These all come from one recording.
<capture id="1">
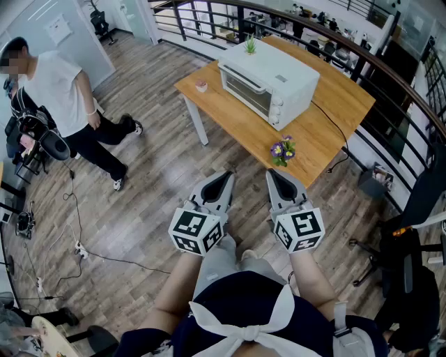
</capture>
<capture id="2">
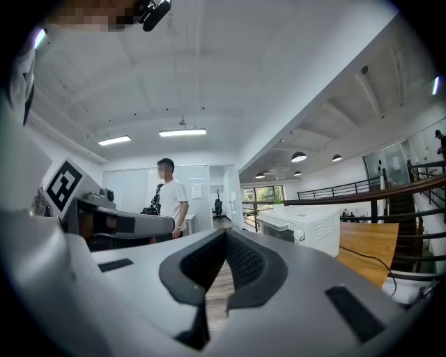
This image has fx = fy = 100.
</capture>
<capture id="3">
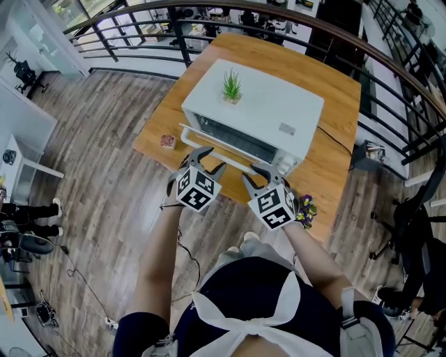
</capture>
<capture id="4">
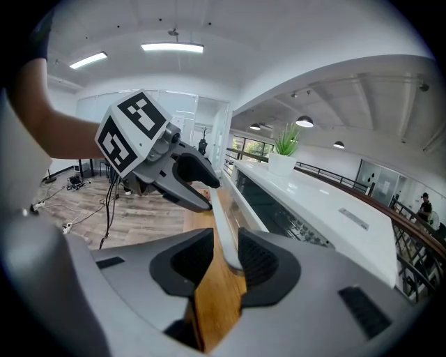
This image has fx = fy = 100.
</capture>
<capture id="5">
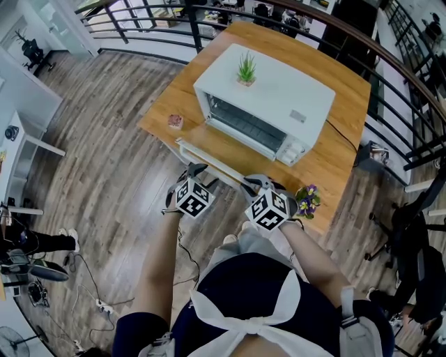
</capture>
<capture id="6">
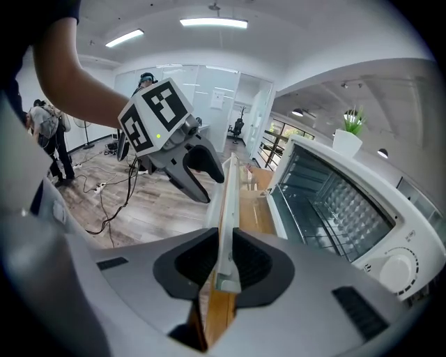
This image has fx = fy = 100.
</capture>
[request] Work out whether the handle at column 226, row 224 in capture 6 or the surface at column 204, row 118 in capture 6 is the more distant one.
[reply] surface at column 204, row 118 in capture 6
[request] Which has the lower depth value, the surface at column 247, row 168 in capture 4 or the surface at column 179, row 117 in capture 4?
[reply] surface at column 247, row 168 in capture 4
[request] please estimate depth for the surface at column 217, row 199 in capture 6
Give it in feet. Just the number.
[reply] 0.6
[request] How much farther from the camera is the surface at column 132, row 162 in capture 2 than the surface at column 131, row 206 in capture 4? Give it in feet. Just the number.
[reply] 5.7
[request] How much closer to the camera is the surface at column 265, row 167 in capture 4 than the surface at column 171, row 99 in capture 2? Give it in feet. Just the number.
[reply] 6.2
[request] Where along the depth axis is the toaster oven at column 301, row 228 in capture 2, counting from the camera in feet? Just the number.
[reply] 1.0
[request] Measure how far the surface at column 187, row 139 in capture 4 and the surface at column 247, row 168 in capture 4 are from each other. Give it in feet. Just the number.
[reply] 9.6
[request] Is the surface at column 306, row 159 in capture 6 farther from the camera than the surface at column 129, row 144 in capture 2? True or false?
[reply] false
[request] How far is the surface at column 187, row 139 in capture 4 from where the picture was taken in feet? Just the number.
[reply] 9.0
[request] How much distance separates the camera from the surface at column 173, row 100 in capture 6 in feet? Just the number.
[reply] 0.4
